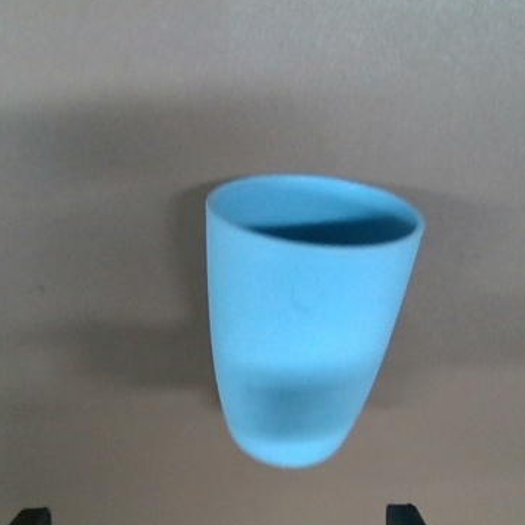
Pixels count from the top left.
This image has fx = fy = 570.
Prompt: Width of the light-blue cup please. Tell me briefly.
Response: 7.2 cm wide.

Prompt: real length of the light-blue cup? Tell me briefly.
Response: About 12.3 cm.

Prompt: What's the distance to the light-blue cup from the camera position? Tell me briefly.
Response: Around 18.9 cm.

